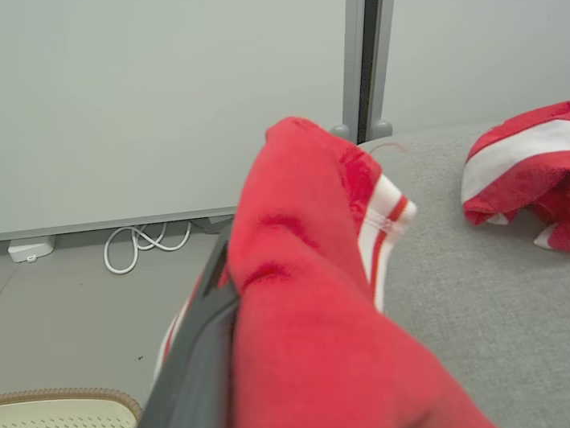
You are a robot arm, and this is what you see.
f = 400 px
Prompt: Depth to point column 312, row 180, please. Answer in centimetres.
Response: 10.7 cm

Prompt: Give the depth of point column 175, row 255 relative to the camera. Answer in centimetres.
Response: 84.3 cm

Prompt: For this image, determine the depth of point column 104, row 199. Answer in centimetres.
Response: 79.5 cm

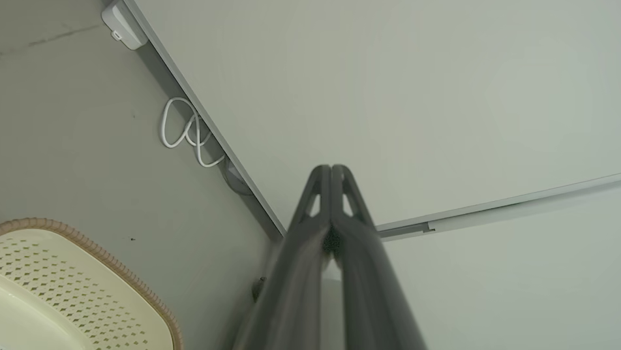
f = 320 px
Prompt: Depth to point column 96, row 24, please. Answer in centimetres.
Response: 63.7 cm

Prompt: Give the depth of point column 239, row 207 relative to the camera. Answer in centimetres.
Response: 94.0 cm

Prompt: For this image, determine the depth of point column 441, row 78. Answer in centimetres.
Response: 63.6 cm

